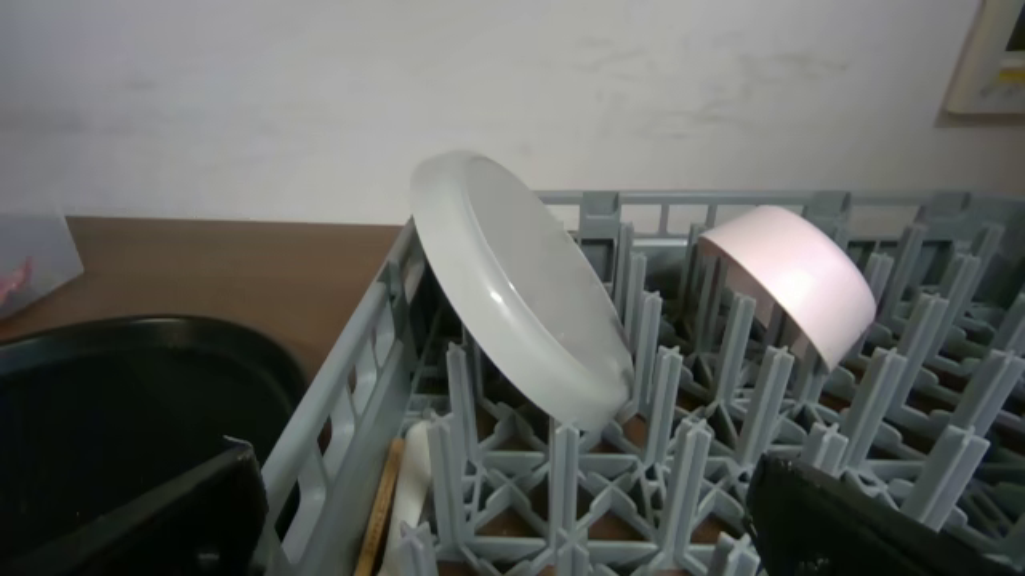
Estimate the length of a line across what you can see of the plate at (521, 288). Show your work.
Actual size ≈ 16.3 cm
Opposite edges: (428, 160), (615, 413)
Apparent size = sqrt((615 - 428)^2 + (413 - 160)^2) = 315 px
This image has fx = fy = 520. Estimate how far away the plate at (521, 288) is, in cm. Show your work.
Depth = focal length * actual size / apparent size = 520 * 16.3 / 315 = 26.9 cm
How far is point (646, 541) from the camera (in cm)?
25.9
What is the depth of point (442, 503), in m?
0.237
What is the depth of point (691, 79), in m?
0.532
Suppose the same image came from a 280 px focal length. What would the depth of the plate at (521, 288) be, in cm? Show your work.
Depth = focal length * actual size / apparent size = 280 * 16.3 / 315 = 14.5 cm
